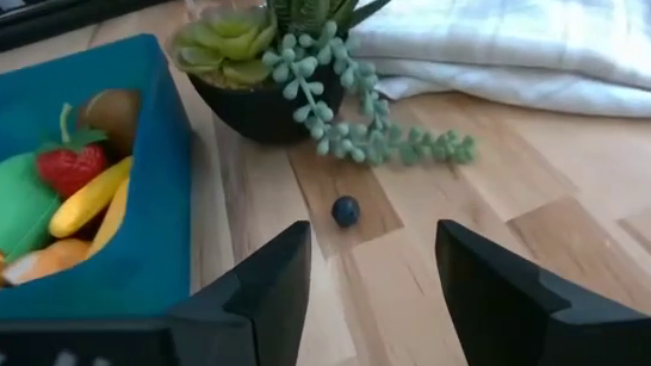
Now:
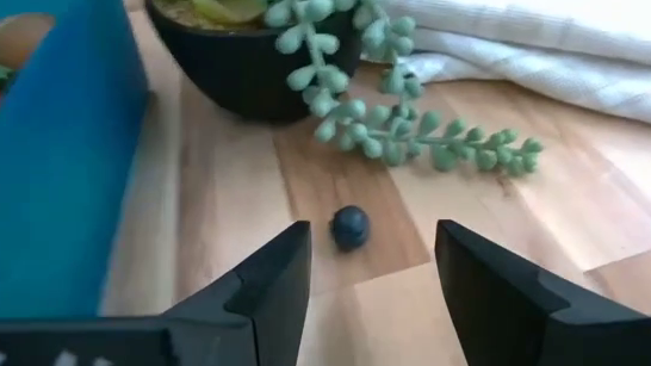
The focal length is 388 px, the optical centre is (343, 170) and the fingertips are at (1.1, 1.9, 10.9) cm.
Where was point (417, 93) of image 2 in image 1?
[385, 112]
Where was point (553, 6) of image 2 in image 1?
[481, 31]
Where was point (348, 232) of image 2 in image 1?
[344, 215]
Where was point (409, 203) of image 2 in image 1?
[386, 189]
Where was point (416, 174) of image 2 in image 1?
[391, 169]
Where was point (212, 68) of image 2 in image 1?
[240, 113]
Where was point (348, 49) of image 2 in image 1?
[332, 88]
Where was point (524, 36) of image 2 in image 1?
[462, 57]
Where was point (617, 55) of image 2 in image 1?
[531, 64]
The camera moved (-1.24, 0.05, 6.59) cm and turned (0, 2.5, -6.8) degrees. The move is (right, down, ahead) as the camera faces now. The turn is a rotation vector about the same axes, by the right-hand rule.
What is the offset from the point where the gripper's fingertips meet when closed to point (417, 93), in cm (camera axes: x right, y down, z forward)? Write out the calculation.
Match in image 1: (385, 112)
Lens distortion: small
With the camera's turn undone = (385, 112) rotated by (0, -2.5, 6.8) degrees = (375, 117)
Parallax in x = 375 - 417 = -42 px
Pixels from centre = 375 - 343 = 32 px
Depth = (focal length * move right - pixels from centre * move ahead) / parallax = (388 * (-1.24) - 32 * 6.59) / (-42) = (-481.12 - 210.88) / (-42) = -692 / (-42) = 16.5 cm
Right of the camera = (x - centre x) * depth / focal length = (417 - 343) * 16.5 / 388 = 3.1 cm
Down from the camera = (y - centre y) * depth / focal length = (93 - 170) * 16.5 / 388 = -3.3 cm
From the fingertips = (right, down, depth) - fingertips = (3.1, -3.3, 16.5) - (1.1, 1.9, 10.9) = (2.0, -5.2, 5.6) cm
Would closing now pinch that exact spot? no
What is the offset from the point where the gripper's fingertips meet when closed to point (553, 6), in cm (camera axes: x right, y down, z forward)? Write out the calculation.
Match in image 1: (481, 31)
Lens distortion: small
With the camera's turn undone = (481, 31) rotated by (0, -2.5, 6.8) degrees = (477, 49)
Parallax in x = 477 - 553 = -76 px
Pixels from centre = 477 - 343 = 134 px
Depth = (focal length * move right - pixels from centre * move ahead) / parallax = (388 * (-1.24) - 134 * 6.59) / (-76) = (-481.12 - 883.06) / (-76) = -1364.18 / (-76) = 17.9 cm
Right of the camera: about 9.8 cm
Down from the camera: about -7.7 cm
From the fingertips = (right, down, depth) - fingertips = (9.8, -7.7, 17.9) - (1.1, 1.9, 10.9) = (8.7, -9.6, 7.0) cm
Would closing now pinch that exact spot? no
